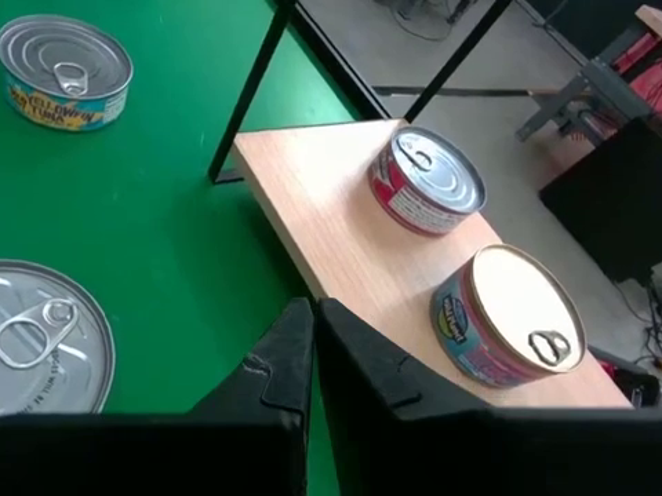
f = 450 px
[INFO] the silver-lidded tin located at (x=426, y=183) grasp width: 75 millimetres
